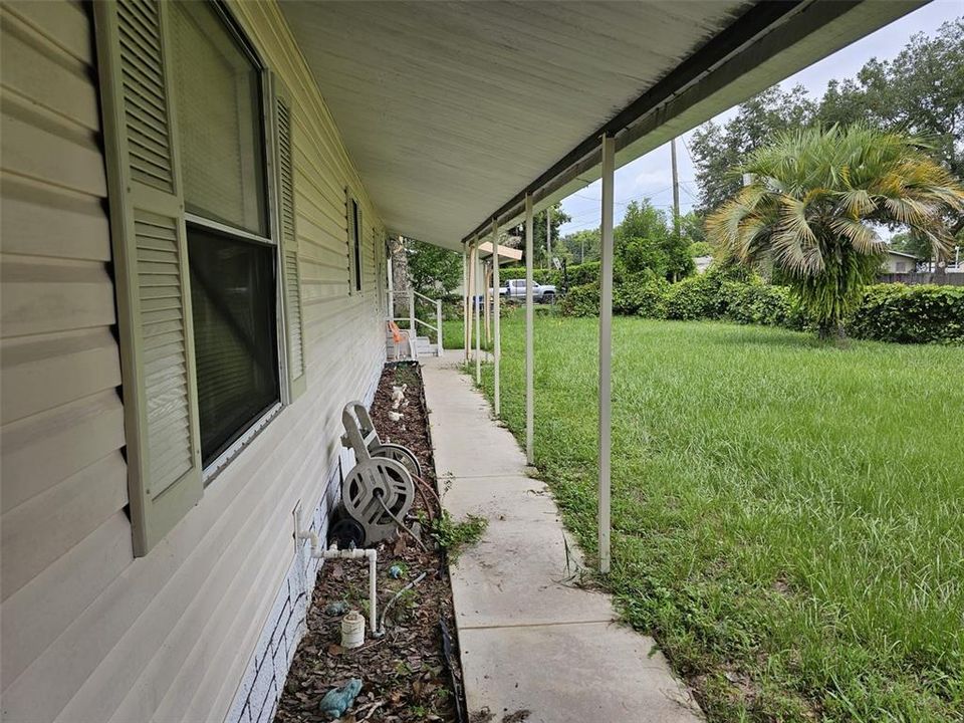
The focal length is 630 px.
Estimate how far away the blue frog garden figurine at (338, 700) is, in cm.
231.1
